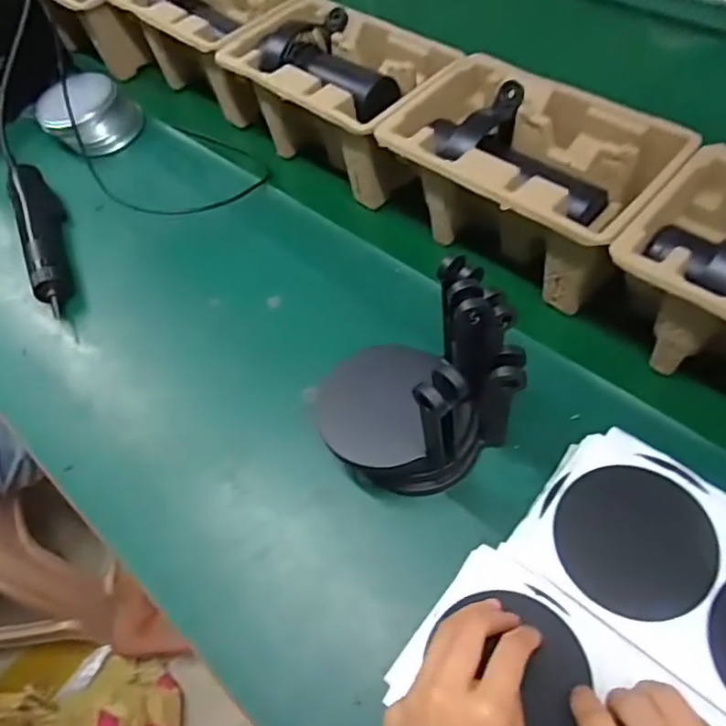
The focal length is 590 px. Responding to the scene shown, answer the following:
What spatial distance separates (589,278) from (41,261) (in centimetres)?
51.1

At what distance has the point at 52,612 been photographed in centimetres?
93.8

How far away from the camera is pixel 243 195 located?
62.3cm

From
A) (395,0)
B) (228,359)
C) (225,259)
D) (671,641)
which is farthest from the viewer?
(395,0)

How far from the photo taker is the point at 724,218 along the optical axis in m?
0.444

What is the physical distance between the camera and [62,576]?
0.938m

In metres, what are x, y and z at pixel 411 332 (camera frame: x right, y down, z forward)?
(0.041, -0.026, 0.499)

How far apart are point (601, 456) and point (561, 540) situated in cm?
6.8

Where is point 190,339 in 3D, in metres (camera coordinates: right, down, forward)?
(-0.156, -0.021, 0.533)

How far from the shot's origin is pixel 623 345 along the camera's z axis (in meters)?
0.487

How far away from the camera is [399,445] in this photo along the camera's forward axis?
41.4 cm

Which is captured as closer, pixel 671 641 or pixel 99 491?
pixel 671 641

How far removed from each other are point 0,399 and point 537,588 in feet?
1.539

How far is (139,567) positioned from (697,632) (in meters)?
0.367

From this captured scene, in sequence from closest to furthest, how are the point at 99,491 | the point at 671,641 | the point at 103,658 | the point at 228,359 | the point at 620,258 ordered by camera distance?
the point at 671,641
the point at 620,258
the point at 99,491
the point at 228,359
the point at 103,658

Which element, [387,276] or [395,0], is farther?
[395,0]

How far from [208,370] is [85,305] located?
0.171m

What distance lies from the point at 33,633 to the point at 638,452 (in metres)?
1.150

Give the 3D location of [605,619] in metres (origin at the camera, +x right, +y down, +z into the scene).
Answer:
(0.145, 0.153, 0.352)

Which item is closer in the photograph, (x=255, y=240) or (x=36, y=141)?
(x=255, y=240)

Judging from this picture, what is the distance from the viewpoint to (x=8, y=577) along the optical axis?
34.26 inches

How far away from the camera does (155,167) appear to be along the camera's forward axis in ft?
2.303

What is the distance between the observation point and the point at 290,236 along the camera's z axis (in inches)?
22.67
